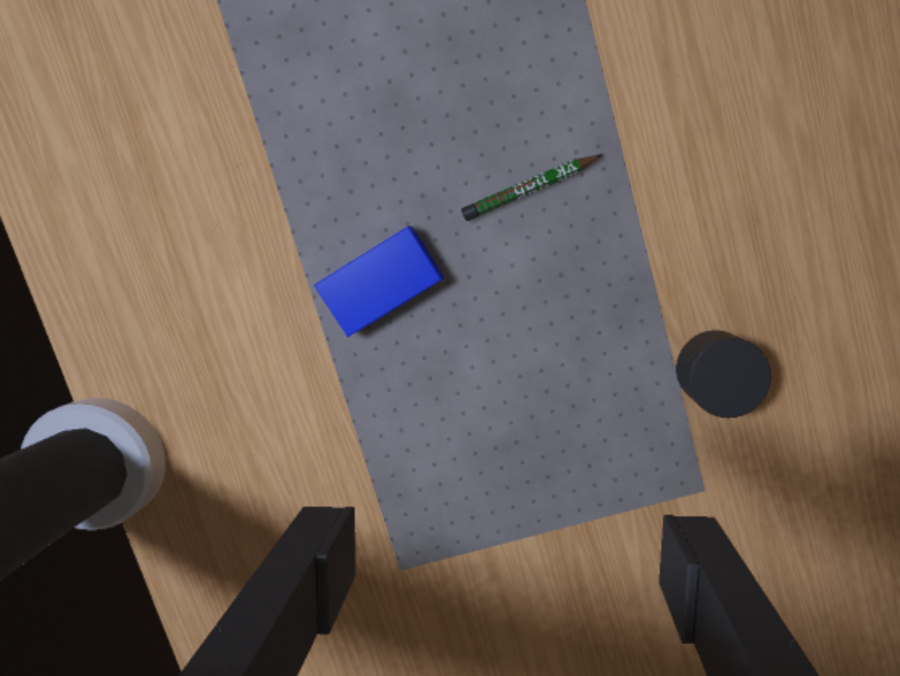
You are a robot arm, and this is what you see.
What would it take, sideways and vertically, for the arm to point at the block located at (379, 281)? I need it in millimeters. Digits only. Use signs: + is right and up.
[-88, +31]
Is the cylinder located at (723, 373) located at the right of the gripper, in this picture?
Yes
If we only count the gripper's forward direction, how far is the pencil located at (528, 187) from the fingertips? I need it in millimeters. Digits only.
292
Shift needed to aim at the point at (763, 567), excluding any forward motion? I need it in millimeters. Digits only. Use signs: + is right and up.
[+183, -181]
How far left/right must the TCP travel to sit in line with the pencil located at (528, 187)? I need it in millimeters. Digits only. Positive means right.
+9
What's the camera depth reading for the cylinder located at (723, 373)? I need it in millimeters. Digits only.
404
